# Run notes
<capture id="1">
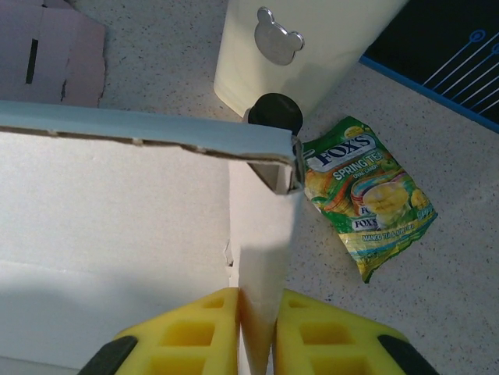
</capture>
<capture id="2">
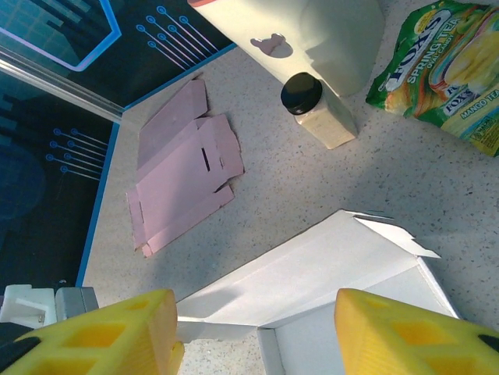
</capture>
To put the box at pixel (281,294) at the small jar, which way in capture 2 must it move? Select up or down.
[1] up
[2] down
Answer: 1
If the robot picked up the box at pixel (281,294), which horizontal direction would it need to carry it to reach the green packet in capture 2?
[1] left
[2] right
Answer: 2
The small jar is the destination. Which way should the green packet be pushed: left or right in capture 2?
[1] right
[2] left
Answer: 2
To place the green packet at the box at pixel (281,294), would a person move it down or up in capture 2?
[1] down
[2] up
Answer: 1
